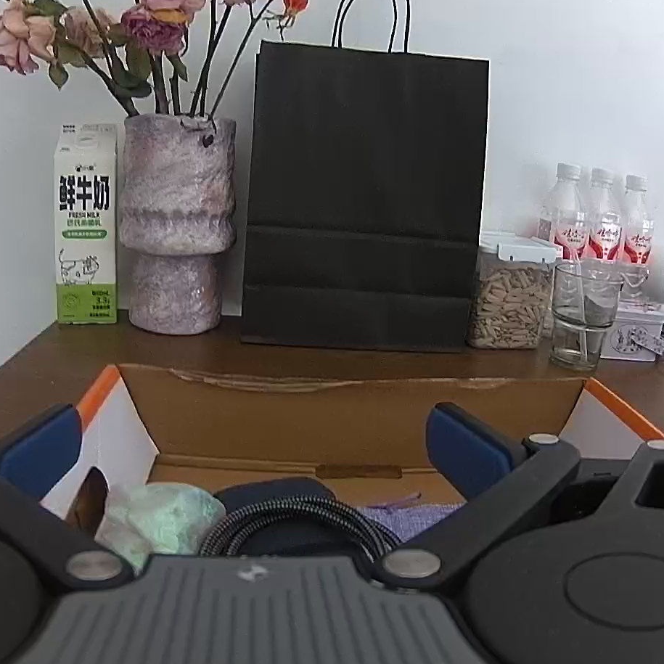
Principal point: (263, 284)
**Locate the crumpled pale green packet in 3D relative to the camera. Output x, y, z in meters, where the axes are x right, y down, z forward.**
(-0.039, 0.103, 0.209)

